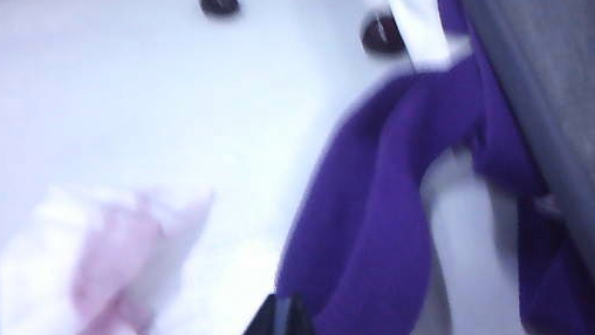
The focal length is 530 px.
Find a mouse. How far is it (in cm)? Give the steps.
Position in the image: (220, 1)
Edge pixels: (200, 1), (237, 1)
Size in the image = 237 − 200 = 37 px
Actual size ≈ 2.6 cm
Depth = focal length × actual size / size in the image = 530 × 2.6 / 37 = 37.2 cm
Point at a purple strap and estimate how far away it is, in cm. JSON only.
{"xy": [357, 253], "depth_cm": 18.8}
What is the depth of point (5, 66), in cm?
36.5
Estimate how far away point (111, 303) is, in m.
0.220
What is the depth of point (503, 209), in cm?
24.5
